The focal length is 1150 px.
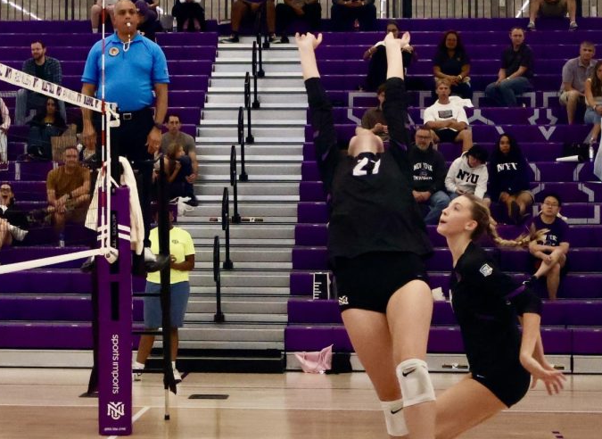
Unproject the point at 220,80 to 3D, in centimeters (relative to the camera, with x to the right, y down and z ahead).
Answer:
(-117, -203, 1683)

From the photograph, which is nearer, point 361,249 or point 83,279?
point 361,249

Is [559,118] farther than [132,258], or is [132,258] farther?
[559,118]

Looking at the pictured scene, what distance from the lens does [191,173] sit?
13.8m

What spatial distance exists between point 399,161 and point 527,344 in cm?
92

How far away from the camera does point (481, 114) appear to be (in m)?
15.1

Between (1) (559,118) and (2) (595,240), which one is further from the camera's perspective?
(1) (559,118)

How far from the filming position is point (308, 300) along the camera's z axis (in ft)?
40.7

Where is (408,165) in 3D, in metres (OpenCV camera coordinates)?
(0.46, -0.23, 4.83)

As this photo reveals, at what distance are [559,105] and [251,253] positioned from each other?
494 cm

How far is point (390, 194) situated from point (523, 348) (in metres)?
0.84

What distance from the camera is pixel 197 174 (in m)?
14.4

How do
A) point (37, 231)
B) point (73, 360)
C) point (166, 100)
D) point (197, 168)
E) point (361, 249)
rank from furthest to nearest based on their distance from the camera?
point (197, 168)
point (73, 360)
point (166, 100)
point (37, 231)
point (361, 249)

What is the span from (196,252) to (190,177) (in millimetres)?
939

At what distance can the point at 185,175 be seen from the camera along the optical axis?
13.7 m

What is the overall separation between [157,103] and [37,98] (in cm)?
93

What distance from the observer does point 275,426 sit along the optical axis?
26.3ft

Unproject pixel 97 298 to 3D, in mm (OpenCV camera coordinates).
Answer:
(-1397, 543, 7969)

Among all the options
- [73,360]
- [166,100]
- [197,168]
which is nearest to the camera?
[166,100]

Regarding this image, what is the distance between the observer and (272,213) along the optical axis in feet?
46.0

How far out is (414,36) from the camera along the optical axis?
17.2 metres

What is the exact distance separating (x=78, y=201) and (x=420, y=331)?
131 inches

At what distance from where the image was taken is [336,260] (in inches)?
184
